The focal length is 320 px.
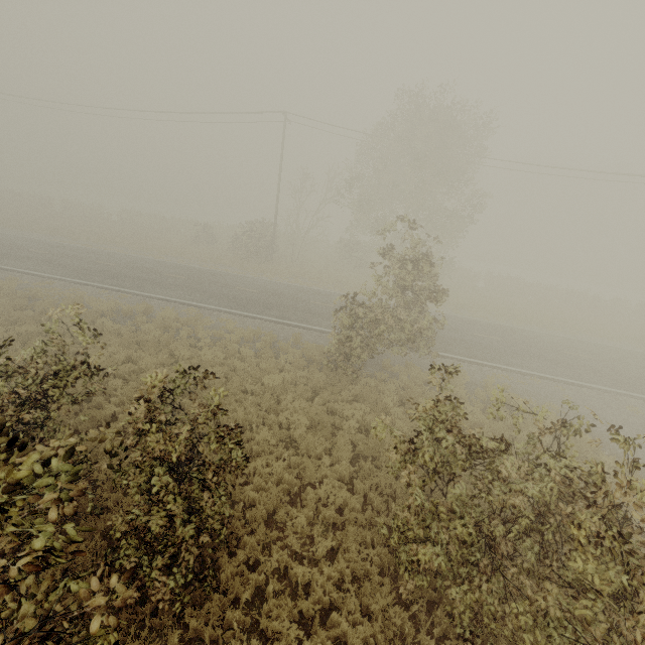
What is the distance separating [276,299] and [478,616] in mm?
16491

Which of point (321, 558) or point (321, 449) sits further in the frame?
point (321, 449)

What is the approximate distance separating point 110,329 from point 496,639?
1532 centimetres

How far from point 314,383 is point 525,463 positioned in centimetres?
783

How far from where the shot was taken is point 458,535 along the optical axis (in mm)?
5496

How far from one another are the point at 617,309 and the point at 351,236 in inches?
1044

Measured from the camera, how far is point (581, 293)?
98.4ft

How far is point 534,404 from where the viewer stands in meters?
13.1

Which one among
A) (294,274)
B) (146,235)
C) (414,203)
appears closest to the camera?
(414,203)

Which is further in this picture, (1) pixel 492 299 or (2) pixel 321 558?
(1) pixel 492 299

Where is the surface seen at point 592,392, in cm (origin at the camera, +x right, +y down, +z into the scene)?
(1238, 322, 1480)

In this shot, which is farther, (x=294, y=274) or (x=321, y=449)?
(x=294, y=274)

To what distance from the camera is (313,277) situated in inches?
1030

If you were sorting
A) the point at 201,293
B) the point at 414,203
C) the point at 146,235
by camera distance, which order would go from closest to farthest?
the point at 201,293, the point at 414,203, the point at 146,235

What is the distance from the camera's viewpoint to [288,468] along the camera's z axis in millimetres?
8594

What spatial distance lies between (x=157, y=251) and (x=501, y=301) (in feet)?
97.7

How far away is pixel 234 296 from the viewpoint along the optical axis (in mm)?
19297

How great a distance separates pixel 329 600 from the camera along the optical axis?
5.73 m

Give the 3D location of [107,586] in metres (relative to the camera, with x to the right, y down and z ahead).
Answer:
(-3.68, 4.50, 5.51)

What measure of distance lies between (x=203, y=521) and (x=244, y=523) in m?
2.18

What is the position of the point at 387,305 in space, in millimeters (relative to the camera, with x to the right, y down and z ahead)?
(2403, -615, 11922)
